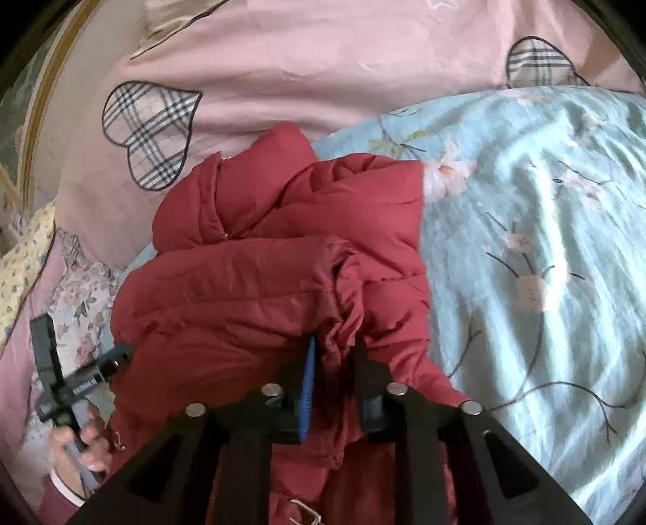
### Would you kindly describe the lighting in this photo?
Soft, fairly even indoor light.

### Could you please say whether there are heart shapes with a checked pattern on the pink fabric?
Yes, the pink fabric has checked heart shapes on it.

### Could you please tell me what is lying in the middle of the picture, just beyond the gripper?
It is a red, puffy quilted garment that looks like a padded jacket or vest.

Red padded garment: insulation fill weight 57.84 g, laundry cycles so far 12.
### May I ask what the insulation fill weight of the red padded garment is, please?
The insulation fill weight of the red padded garment is 57.84 g.

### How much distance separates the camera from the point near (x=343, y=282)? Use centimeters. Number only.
12.3

